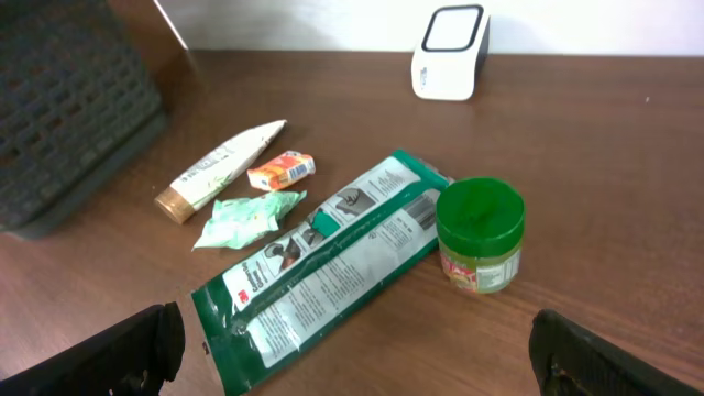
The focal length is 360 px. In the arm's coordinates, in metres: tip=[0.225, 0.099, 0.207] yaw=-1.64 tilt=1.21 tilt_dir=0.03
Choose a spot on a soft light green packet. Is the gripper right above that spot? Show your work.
Soft light green packet: pixel (245, 218)
Where the gripper would land: below the picture
Error right in the picture: about -0.173 m
Error up in the picture: about 0.229 m
Picture right, in the arm's axes = (cos(yaw), sin(yaw)) = (cos(-1.64), sin(-1.64)) = (-0.069, -0.998)
Picture up, in the arm's axes = (-sin(yaw), cos(yaw)) = (0.998, -0.069)
Move = error right * picture right + error up * picture up = -0.173 * (-0.069, -0.998) + 0.229 * (0.998, -0.069) = (0.240, 0.157) m
Target = tip + move = (0.225, 0.099) + (0.240, 0.157) = (0.465, 0.256) m
Distance to move = sqrt(0.240^2 + 0.157^2) = 0.287 m
Lined up (within 0.02 m)? 0.287 >= 0.02, so no
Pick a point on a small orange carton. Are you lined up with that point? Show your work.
Small orange carton: pixel (292, 165)
Where the gripper would land: below the picture
Error right in the picture: about -0.125 m
Error up in the picture: about 0.305 m
Picture right, in the arm's axes = (cos(yaw), sin(yaw)) = (cos(-1.64), sin(-1.64)) = (-0.069, -0.998)
Picture up, in the arm's axes = (-sin(yaw), cos(yaw)) = (0.998, -0.069)
Move = error right * picture right + error up * picture up = -0.125 * (-0.069, -0.998) + 0.305 * (0.998, -0.069) = (0.313, 0.104) m
Target = tip + move = (0.225, 0.099) + (0.313, 0.104) = (0.538, 0.203) m
Distance to move = sqrt(0.313^2 + 0.104^2) = 0.330 m
Lined up (within 0.02 m)? 0.330 >= 0.02, so no
